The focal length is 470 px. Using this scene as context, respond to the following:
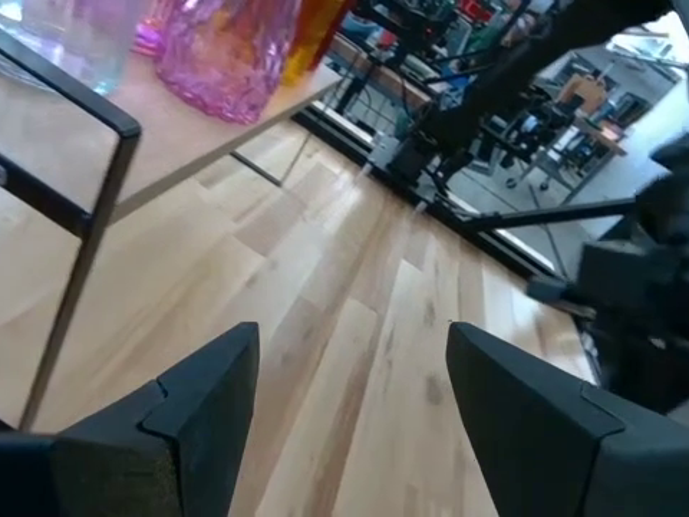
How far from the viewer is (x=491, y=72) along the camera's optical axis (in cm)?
63.2

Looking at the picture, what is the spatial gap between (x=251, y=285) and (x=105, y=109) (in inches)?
10.84

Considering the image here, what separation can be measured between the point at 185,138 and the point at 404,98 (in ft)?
5.374

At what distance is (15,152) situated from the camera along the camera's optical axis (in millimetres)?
145

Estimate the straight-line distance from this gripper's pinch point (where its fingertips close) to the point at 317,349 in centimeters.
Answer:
27.8

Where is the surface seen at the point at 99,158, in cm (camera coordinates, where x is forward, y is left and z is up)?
(16.6, 9.0, 3.7)

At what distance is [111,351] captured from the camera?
276 millimetres

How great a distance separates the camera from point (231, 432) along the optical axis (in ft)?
0.268

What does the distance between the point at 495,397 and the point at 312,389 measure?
274 millimetres

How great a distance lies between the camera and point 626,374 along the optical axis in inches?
12.31

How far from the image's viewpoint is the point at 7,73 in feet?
0.555

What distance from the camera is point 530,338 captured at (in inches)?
24.93

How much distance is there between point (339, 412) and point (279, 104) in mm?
227

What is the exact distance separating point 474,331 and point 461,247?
2.177 feet

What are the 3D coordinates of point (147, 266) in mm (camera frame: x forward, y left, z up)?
(344, 150, -6)

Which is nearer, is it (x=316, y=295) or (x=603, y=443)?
(x=603, y=443)

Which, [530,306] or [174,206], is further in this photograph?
[530,306]

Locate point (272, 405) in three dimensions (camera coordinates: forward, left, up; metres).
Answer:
(0.314, 0.050, -0.100)

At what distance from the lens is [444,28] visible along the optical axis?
1767 mm

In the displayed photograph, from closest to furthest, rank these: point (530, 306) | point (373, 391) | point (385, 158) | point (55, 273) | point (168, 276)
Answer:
1. point (55, 273)
2. point (168, 276)
3. point (373, 391)
4. point (530, 306)
5. point (385, 158)

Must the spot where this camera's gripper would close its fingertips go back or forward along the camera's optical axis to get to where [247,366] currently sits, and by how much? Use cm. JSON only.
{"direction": "back", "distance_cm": 1.8}

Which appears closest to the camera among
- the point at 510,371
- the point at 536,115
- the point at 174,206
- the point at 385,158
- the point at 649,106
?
the point at 510,371

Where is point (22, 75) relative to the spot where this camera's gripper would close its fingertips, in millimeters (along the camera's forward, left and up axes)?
(58, 125, 89)

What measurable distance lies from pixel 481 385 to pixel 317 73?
41.0cm

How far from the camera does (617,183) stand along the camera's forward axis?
185.87 inches

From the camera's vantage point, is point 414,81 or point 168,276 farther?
point 414,81

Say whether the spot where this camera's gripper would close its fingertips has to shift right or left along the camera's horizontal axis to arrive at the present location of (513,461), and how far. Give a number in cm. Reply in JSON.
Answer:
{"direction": "right", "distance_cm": 2.5}
